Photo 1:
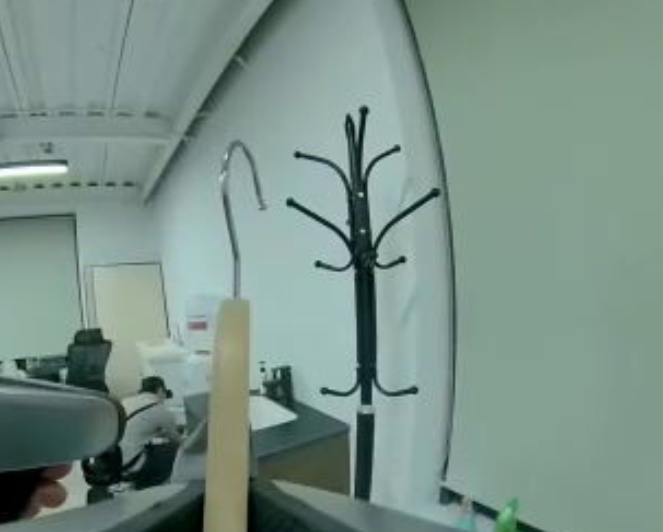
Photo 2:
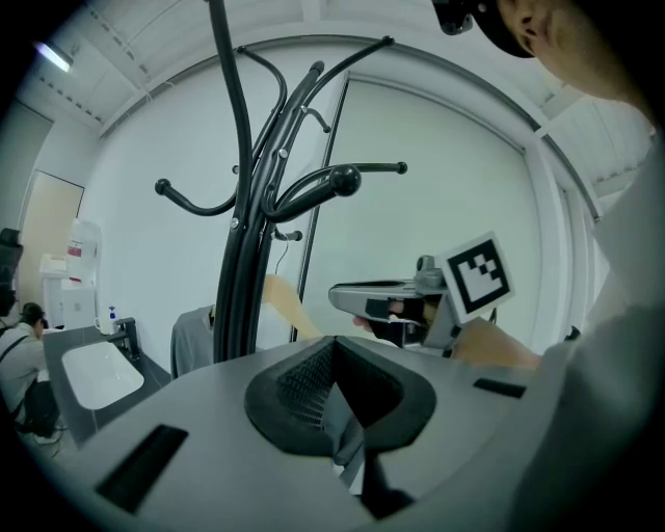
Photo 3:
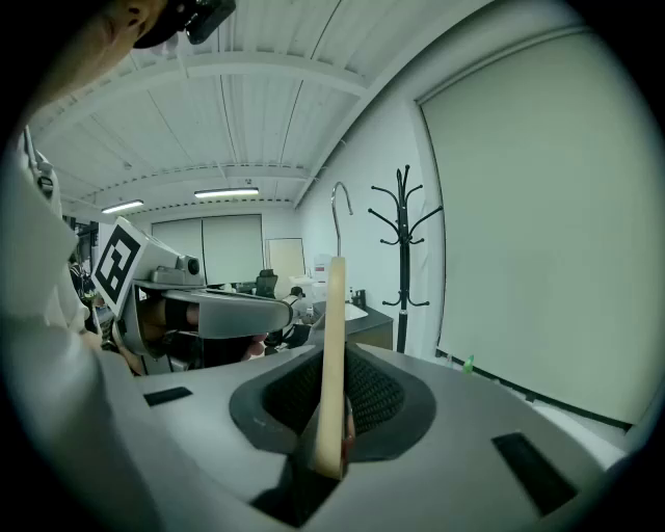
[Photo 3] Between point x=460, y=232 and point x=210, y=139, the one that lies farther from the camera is point x=210, y=139.
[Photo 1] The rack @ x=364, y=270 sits 0.87 m from the camera.
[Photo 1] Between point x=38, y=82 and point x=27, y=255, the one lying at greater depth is point x=27, y=255.
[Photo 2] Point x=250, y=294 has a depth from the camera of 0.17 m.
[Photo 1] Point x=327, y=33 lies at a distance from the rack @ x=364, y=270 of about 1.09 m.
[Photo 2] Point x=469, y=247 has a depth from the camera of 0.12 m.
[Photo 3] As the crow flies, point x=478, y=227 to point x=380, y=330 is 1.03 m.
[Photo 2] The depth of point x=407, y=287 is 0.17 m.
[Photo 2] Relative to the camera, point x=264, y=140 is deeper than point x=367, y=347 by 0.08 m.
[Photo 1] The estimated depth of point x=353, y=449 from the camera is 1.30 m.
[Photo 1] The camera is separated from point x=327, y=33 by 1.32 m.
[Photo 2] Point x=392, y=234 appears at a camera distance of 0.61 m.
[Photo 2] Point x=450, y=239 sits 0.61 m from the camera.
